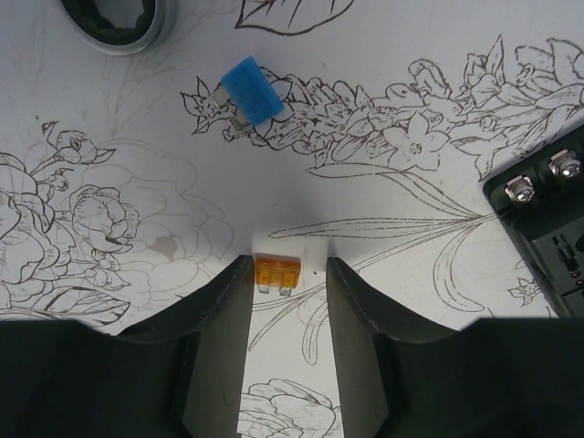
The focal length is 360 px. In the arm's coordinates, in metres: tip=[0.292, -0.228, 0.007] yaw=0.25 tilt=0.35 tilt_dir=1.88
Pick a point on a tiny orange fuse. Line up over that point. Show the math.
Tiny orange fuse: pixel (275, 271)
Where the gripper would land: (277, 260)
Gap right in the image ≈ -0.001 m
Gap up in the image ≈ -0.005 m
Image right, in the arm's axes = (cos(yaw), sin(yaw)) = (cos(0.25), sin(0.25)) = (0.969, 0.247)
Image up, in the arm's axes = (-sin(yaw), cos(yaw)) = (-0.247, 0.969)
Move = gap right × image right + gap up × image up = -0.001 × (0.969, 0.247) + (-0.005) × (-0.247, 0.969) = (0.000, -0.005) m
Goal = tip + move = (0.292, -0.228) + (0.000, -0.005) = (0.292, -0.233) m
Distance to move = √(0.000² + (-0.005)²) = 0.005 m
Lined up before moving (within 0.02 m)? 0.005 < 0.02, so yes
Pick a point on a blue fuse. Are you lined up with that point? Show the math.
Blue fuse: pixel (244, 86)
Where the gripper would land: (277, 260)
Gap right in the image ≈ -0.010 m
Gap up in the image ≈ 0.071 m
Image right, in the arm's axes = (cos(yaw), sin(yaw)) = (cos(0.25), sin(0.25)) = (0.969, 0.247)
Image up, in the arm's axes = (-sin(yaw), cos(yaw)) = (-0.247, 0.969)
Move = gap right × image right + gap up × image up = -0.010 × (0.969, 0.247) + 0.071 × (-0.247, 0.969) = (-0.027, 0.066) m
Goal = tip + move = (0.292, -0.228) + (-0.027, 0.066) = (0.265, -0.162) m
Distance to move = √((-0.027)² + 0.066²) = 0.071 m
Lined up (within 0.02 m)? 0.071 ≥ 0.02, so no
